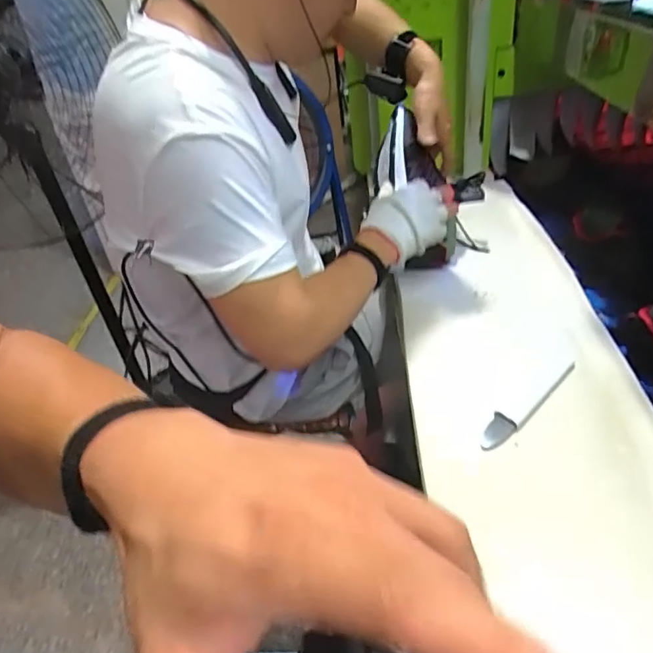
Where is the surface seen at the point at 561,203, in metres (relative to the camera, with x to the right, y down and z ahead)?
(0.478, -0.249, 1.067)

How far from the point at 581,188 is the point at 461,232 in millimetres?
389

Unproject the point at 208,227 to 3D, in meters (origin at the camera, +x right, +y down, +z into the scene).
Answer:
(-0.115, -0.097, 0.518)

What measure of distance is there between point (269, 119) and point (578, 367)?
0.45 metres

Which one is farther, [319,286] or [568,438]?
[319,286]

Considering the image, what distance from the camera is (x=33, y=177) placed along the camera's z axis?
117.1cm

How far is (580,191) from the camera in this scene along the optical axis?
1.05m

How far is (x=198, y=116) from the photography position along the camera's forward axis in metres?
0.49

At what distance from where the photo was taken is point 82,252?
1.29 metres

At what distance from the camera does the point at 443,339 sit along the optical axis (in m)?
0.67

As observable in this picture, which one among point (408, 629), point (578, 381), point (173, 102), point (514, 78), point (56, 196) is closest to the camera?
point (408, 629)

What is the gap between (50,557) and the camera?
4.283 ft

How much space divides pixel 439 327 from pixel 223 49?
0.41 meters

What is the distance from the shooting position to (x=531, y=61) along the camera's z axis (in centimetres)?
91.0

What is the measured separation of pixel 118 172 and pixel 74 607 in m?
1.06

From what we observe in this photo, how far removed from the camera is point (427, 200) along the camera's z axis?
0.72 meters

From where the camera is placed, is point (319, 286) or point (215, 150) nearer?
point (215, 150)

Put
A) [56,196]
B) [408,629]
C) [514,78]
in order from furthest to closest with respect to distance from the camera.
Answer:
1. [56,196]
2. [514,78]
3. [408,629]

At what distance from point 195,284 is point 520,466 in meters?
0.37

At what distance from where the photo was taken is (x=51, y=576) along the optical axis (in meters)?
1.26

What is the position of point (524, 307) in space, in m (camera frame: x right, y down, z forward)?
(0.258, -0.025, 0.685)

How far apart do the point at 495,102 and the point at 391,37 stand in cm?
31.0

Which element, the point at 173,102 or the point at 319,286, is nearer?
the point at 173,102
